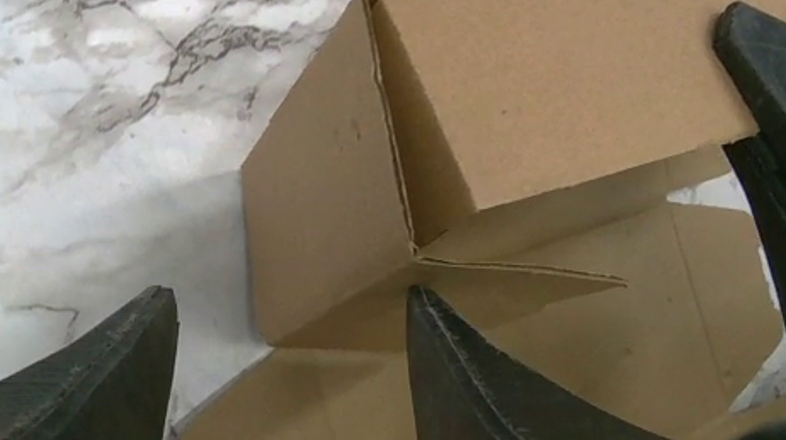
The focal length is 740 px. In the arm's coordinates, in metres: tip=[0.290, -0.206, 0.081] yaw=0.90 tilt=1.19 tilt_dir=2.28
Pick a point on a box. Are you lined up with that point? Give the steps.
Box: pixel (501, 116)
Going straight down, the gripper lands at: (192, 335)
Gap right in the picture ≈ 0.029 m
Gap up in the picture ≈ 0.033 m
Picture right, in the arm's axes = (cos(yaw), sin(yaw)) = (cos(0.90), sin(0.90)) = (0.622, 0.783)
Picture up, in the arm's axes = (-sin(yaw), cos(yaw)) = (-0.783, 0.622)
Move = gap right · picture right + gap up · picture up = 0.029 · (0.622, 0.783) + 0.033 · (-0.783, 0.622) = (-0.008, 0.043) m
Goal = tip + move = (0.290, -0.206) + (-0.008, 0.043) = (0.282, -0.163) m
Distance to move = √((-0.008)² + 0.043²) = 0.044 m
Lined up (within 0.02 m)? 0.044 ≥ 0.02, so no
